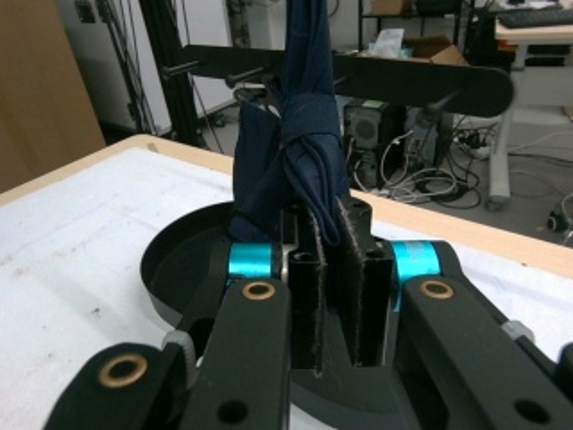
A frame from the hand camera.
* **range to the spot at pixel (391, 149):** 172 cm
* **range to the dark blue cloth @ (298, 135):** 11 cm
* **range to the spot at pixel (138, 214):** 48 cm
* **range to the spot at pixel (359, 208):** 10 cm
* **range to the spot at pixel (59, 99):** 176 cm
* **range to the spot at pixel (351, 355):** 9 cm
